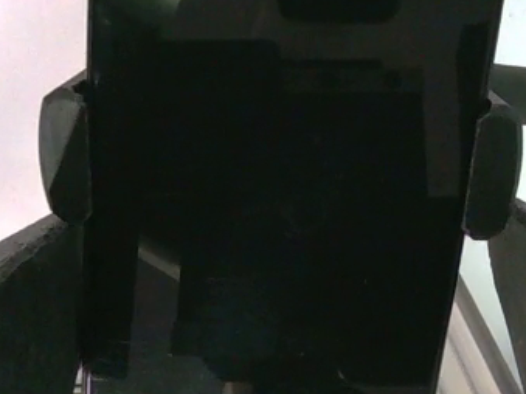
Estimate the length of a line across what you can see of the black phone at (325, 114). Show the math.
Actual span ≈ 6.8 cm
Endpoints: (88, 106), (476, 120)
Span in the image = sqrt((476 - 88)^2 + (120 - 106)^2) = 388 px
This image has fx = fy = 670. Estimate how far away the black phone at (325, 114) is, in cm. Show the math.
Depth = focal length * actual span / span in the image = 670 * 6.8 / 388 = 11.7 cm
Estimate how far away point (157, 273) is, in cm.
12.6
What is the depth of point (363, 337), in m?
0.129
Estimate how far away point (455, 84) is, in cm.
11.7
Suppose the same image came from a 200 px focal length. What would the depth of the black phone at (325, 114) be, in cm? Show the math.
Depth = focal length * actual span / span in the image = 200 * 6.8 / 388 = 3.5 cm
